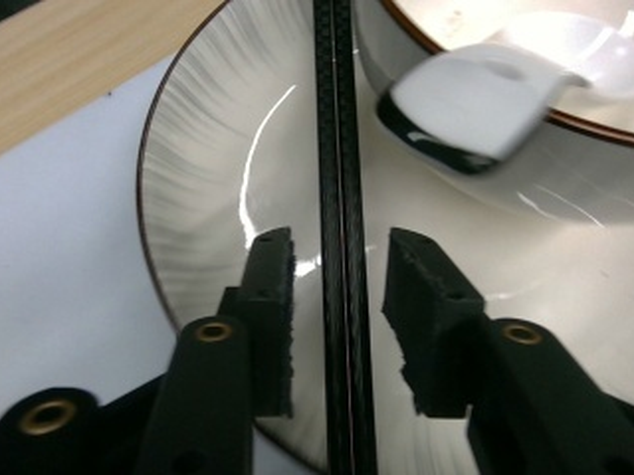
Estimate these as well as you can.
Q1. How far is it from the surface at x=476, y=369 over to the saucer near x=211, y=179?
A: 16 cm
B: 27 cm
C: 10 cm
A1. C

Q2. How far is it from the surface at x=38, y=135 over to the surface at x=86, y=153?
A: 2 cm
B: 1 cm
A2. A

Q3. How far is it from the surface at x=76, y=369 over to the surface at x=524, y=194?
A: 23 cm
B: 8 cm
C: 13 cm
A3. C

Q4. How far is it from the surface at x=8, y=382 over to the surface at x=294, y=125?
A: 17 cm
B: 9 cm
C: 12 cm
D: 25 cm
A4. C

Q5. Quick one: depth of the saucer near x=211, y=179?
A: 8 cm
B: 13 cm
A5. B

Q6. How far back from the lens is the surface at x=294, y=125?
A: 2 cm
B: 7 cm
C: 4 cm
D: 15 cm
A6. D

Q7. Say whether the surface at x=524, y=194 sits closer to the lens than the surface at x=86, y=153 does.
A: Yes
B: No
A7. A

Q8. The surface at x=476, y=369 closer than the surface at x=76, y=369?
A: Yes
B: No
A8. A

